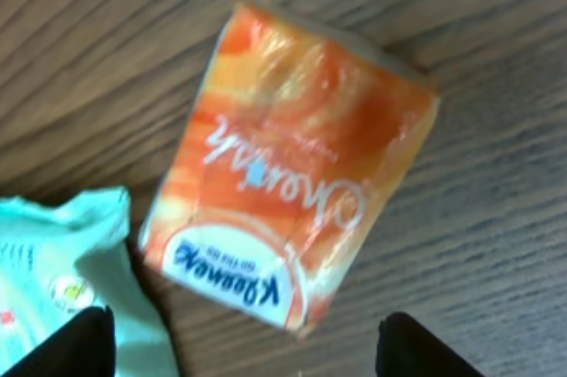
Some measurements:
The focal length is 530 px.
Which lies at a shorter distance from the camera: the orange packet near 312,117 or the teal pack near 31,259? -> The orange packet
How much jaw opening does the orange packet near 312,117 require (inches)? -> 2.0 in
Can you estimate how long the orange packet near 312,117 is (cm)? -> 7.5 cm
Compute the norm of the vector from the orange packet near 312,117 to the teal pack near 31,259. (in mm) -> 86 mm
